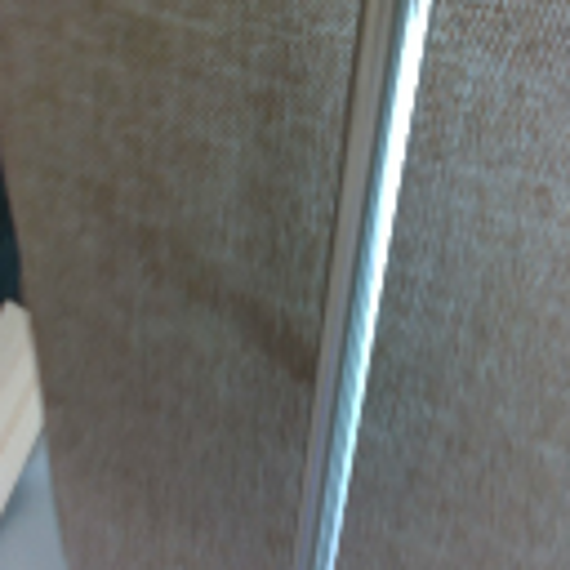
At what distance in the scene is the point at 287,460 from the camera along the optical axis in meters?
0.165

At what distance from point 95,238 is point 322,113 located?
68 mm

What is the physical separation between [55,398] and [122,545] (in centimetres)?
5.3

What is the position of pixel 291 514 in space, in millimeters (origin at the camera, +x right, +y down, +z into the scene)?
(2, 55, 174)

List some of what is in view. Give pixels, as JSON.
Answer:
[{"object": "silver strip", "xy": [358, 291]}]

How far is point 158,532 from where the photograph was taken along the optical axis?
0.195 meters

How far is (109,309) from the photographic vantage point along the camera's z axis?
15.6 cm

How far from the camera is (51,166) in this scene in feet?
0.459

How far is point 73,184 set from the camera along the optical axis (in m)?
0.141

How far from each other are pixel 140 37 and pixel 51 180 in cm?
4.1

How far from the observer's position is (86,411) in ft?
0.579

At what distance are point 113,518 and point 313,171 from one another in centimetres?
12.9

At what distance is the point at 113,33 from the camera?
122mm

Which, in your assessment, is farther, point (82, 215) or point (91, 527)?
point (91, 527)

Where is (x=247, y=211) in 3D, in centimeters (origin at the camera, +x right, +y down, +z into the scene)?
(-0.9, -1.3, 13.2)

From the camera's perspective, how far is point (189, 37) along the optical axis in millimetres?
118

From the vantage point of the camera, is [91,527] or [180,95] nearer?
[180,95]
